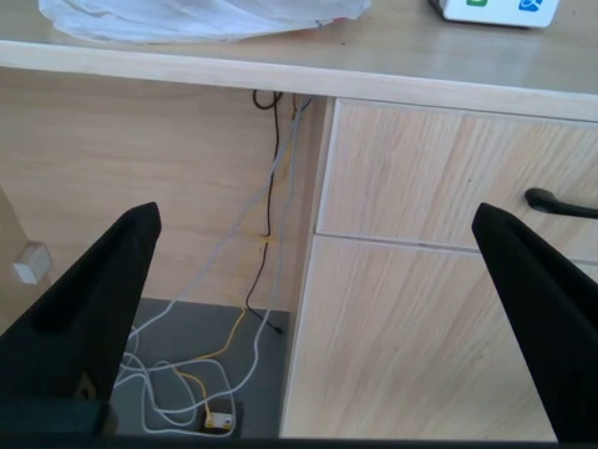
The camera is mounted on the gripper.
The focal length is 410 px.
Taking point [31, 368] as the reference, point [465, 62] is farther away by two hundred forty-three millimetres.
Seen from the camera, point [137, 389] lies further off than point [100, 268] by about one thousand fifteen millimetres.
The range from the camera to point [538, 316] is ninety-eight millimetres.
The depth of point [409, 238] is three hundred ninety-one millimetres.
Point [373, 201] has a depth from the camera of three hundred sixty-five millimetres.
